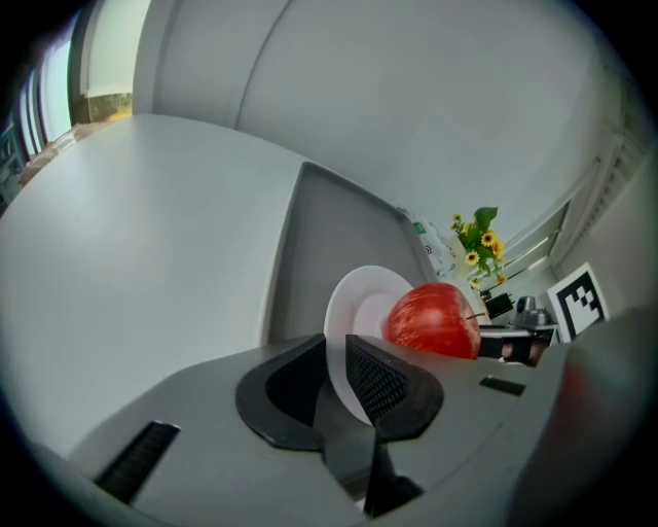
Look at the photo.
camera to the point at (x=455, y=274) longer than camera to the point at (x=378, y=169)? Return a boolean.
False
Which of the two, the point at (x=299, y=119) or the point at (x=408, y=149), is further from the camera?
point at (x=408, y=149)
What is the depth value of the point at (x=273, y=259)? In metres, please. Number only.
0.11
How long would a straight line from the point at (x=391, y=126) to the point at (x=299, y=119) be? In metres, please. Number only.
0.26
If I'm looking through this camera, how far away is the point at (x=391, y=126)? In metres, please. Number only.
0.35
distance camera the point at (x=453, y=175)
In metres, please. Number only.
0.47
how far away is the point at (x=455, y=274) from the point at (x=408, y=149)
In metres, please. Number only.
0.41
